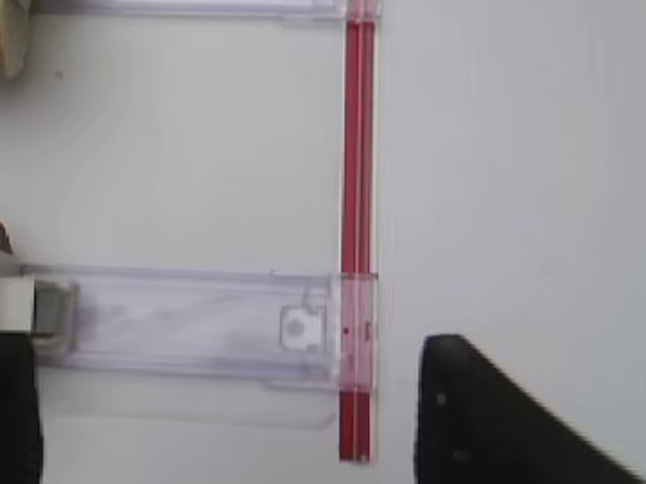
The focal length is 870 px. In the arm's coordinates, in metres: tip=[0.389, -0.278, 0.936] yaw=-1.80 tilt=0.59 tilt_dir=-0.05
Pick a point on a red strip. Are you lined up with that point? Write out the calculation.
Red strip: at (357, 414)
Going straight down, the gripper lands at: (286, 365)
Gap right in the image ≈ 0.023 m
Gap up in the image ≈ -0.016 m
Image right, in the arm's axes = (cos(yaw), sin(yaw)) = (cos(-1.80), sin(-1.80)) = (-0.227, -0.974)
Image up, in the arm's axes = (-sin(yaw), cos(yaw)) = (0.974, -0.227)
Move = gap right × image right + gap up × image up = 0.023 × (-0.227, -0.974) + (-0.016) × (0.974, -0.227) = (-0.021, -0.019) m
New position = tip + move = (0.389, -0.278) + (-0.021, -0.019) = (0.368, -0.297) m
Distance to move = √((-0.021)² + (-0.019)²) = 0.028 m
Lined up (within 0.02 m)? 0.028 ≥ 0.02, so no
